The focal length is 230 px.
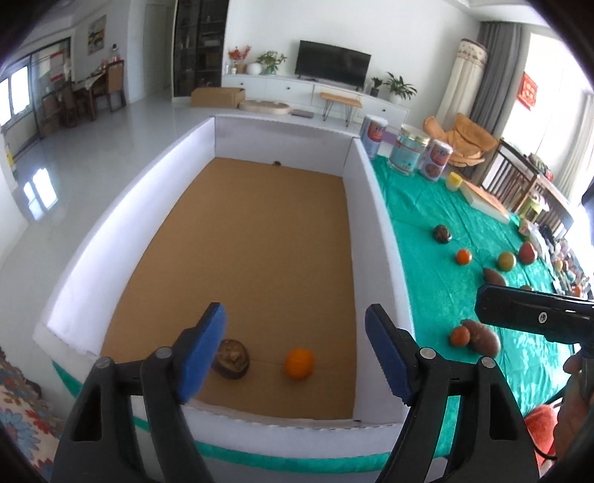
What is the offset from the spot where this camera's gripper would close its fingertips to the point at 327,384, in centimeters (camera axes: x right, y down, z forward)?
(3.5, 10.7, 7.3)

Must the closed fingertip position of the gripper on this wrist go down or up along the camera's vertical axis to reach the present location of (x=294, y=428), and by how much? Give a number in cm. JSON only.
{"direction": "down", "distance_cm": 7.4}

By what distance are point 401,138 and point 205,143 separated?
477 millimetres

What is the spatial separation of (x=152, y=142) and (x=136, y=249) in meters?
2.00

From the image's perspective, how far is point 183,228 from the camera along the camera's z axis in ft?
1.02

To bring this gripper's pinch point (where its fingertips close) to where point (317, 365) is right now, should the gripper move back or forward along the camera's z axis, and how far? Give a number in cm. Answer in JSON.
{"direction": "forward", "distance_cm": 8.6}

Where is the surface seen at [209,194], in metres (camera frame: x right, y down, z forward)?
(-0.145, -0.088, 0.370)

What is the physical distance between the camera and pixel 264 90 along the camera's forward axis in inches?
93.12

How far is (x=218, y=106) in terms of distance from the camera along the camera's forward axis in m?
2.29

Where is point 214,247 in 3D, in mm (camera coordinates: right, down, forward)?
(-108, 2, 300)

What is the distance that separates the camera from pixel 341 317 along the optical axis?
259 mm

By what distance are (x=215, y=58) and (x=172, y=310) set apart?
3.25m

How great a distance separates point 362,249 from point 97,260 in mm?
313

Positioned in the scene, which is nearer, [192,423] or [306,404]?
[192,423]

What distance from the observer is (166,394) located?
0.05 m

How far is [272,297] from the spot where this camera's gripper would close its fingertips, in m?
0.14

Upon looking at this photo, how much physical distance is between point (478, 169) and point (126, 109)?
501.7cm

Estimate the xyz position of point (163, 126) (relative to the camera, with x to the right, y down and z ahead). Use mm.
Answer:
(-1386, -1269, 1900)

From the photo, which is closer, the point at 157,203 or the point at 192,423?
the point at 192,423

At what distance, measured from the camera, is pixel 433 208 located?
0.47 metres

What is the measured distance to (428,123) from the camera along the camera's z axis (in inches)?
67.84

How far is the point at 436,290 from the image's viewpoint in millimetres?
312

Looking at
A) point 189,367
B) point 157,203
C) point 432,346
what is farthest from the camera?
point 157,203

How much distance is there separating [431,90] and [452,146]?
113.6cm

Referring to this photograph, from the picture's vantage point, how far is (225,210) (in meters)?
0.35

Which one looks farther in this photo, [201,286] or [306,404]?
[201,286]

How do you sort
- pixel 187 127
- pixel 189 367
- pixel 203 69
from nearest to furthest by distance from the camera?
pixel 189 367 < pixel 187 127 < pixel 203 69
